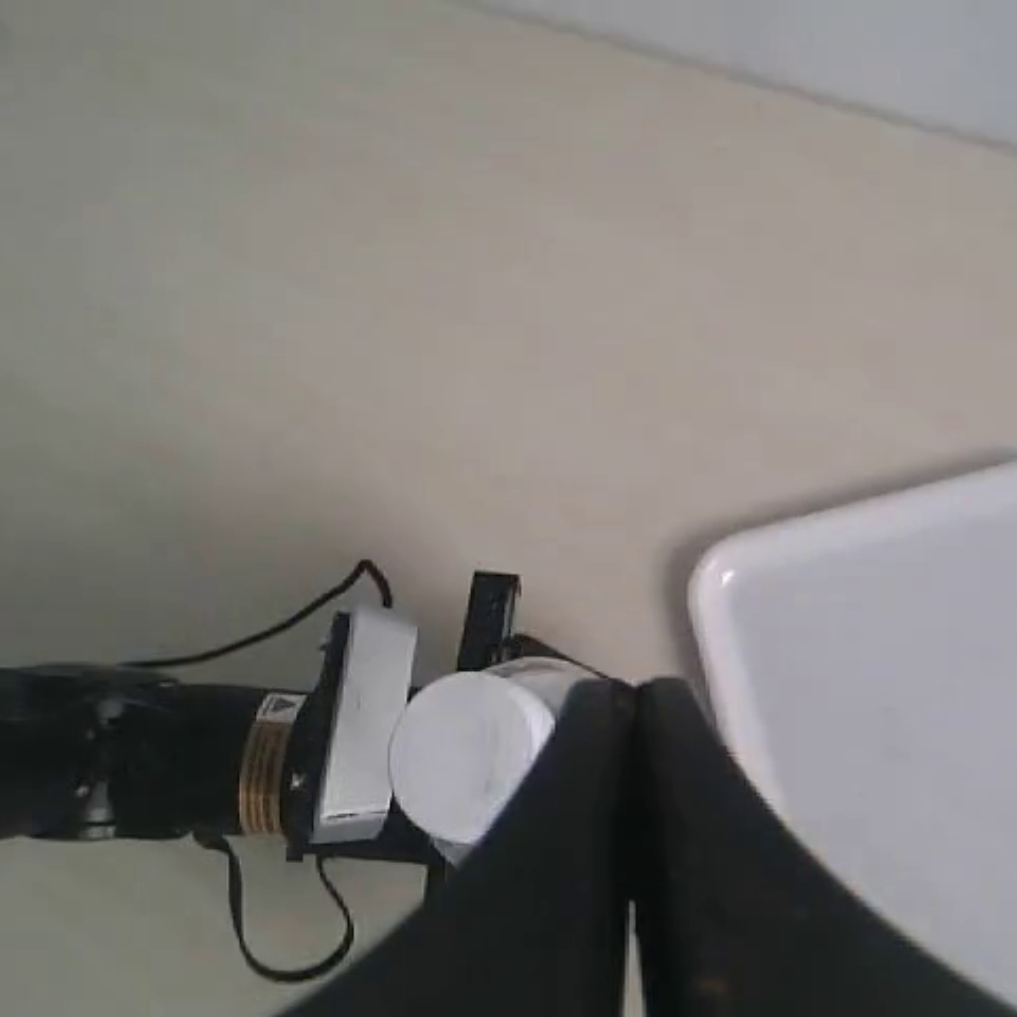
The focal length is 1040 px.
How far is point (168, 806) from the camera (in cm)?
38.7
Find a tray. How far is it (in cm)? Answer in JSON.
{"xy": [962, 721], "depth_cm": 45.3}
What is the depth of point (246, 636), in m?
0.53
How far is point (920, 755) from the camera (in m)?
0.45
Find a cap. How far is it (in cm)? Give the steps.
Pixel: (471, 757)
Opposite edges: (413, 820), (508, 678)
Size in the image = sqrt((508 - 413)**2 + (820 - 678)**2) = 171 px
True size ~ 4.3 cm
Distance from the camera = focal length * true size / size in the image = 1040 * 4.3 / 171 = 26.2 cm
